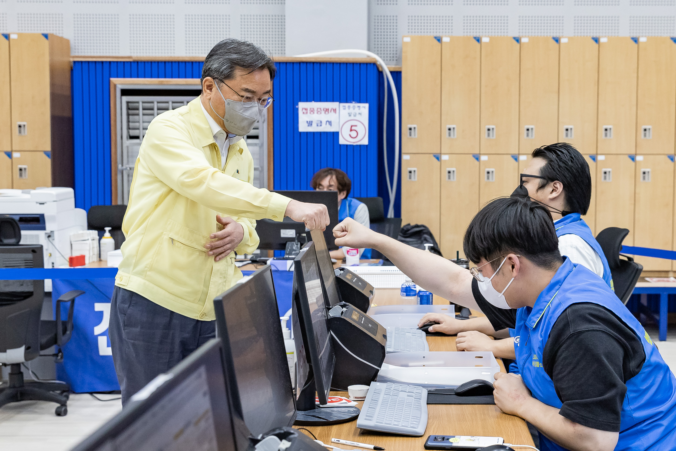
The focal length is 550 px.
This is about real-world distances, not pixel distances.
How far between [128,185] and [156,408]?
5307mm

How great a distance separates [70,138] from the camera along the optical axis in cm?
563

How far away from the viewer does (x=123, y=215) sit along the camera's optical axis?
482 centimetres

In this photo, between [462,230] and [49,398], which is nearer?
[49,398]

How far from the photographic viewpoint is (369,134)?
5.29 metres

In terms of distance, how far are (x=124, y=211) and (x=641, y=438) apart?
426cm

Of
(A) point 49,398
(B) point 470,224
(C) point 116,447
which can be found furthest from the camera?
(A) point 49,398

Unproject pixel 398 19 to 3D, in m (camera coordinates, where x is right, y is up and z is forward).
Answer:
(0.65, 2.21, 5.93)

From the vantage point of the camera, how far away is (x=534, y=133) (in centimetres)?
529

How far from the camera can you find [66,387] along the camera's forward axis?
11.2ft

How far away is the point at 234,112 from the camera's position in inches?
66.1

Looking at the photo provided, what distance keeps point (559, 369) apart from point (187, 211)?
1.07 m

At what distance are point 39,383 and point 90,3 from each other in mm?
4221

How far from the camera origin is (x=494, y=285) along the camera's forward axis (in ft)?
4.67

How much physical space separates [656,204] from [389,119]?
2.69 metres

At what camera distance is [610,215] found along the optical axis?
530 centimetres

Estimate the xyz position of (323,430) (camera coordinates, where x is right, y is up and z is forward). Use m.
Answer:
(-0.03, -0.48, 1.31)

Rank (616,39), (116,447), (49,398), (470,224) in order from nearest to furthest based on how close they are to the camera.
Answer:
1. (116,447)
2. (470,224)
3. (49,398)
4. (616,39)

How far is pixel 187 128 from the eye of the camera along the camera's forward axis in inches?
64.9

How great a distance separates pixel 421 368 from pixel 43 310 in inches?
146

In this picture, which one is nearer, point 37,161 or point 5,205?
point 5,205

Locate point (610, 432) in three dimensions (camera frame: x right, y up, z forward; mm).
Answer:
(580, -440, 1176)

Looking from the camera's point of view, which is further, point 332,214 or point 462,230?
point 462,230
